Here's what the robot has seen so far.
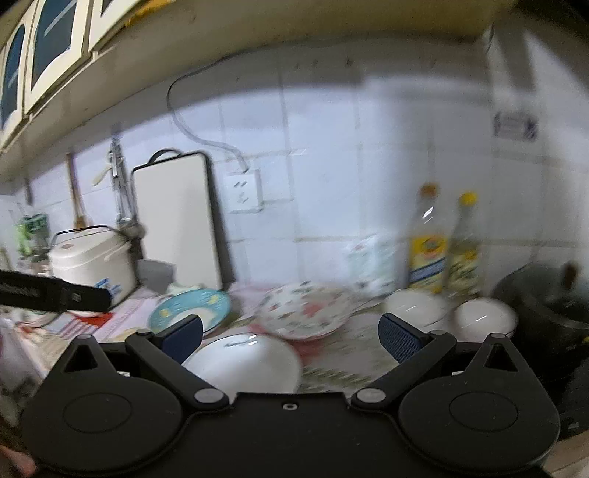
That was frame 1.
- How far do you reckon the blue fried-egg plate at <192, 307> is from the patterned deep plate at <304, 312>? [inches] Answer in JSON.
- {"estimate_in": 11.2}
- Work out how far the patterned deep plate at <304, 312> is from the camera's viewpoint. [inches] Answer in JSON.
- {"estimate_in": 23.3}
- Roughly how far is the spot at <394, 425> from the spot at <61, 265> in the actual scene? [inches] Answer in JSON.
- {"estimate_in": 32.0}
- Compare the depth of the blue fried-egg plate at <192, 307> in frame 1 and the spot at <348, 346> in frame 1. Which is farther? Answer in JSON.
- {"estimate": "blue fried-egg plate at <192, 307> in frame 1"}
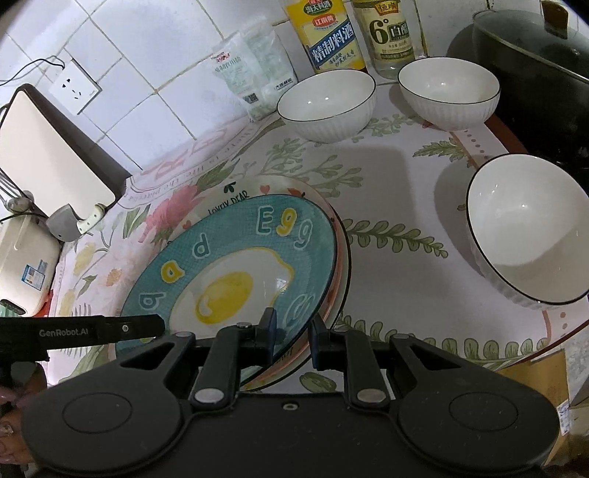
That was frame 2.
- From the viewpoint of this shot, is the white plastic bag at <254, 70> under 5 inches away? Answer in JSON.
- {"estimate": false}
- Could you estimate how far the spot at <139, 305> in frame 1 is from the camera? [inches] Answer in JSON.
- {"estimate_in": 26.8}
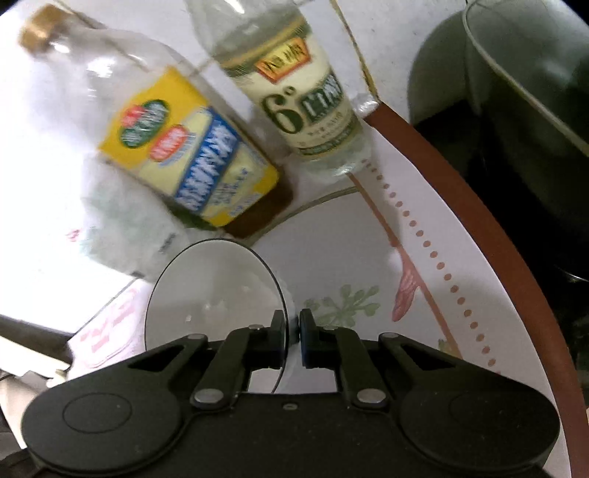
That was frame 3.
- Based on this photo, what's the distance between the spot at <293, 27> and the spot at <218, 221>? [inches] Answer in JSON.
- {"estimate_in": 6.5}
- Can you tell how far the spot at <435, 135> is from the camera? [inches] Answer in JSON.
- {"estimate_in": 9.6}
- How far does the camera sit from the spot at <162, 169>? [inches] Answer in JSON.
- {"estimate_in": 6.6}
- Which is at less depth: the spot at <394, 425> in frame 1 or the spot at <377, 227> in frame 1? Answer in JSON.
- {"estimate": "spot at <394, 425> in frame 1"}
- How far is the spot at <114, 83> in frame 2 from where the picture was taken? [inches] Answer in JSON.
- {"estimate_in": 13.1}
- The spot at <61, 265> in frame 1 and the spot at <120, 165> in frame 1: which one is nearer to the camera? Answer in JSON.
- {"estimate": "spot at <61, 265> in frame 1"}
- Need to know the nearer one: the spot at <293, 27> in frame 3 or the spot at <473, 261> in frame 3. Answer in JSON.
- {"estimate": "spot at <293, 27> in frame 3"}
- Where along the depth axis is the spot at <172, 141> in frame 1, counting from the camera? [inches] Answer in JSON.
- {"estimate_in": 24.4}
